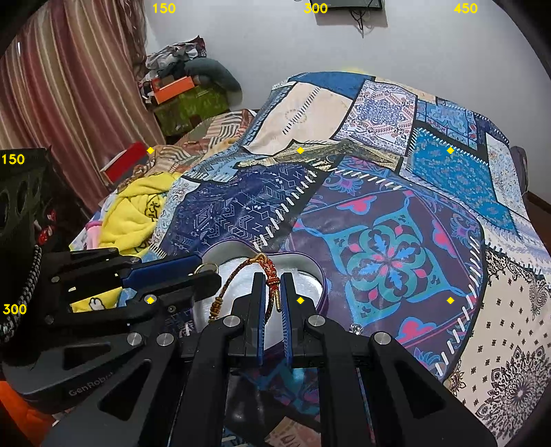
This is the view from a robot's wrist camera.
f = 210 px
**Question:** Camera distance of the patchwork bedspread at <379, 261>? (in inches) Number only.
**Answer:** 6.1

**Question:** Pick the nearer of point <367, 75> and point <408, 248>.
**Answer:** point <408, 248>

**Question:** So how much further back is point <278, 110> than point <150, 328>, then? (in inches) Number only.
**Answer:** 15.4

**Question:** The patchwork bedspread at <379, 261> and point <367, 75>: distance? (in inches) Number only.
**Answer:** 25.3

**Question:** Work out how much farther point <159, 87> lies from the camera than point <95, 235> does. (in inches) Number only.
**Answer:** 24.6

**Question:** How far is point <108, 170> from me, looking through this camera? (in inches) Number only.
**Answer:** 33.5

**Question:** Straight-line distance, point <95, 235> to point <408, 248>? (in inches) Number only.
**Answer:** 28.7

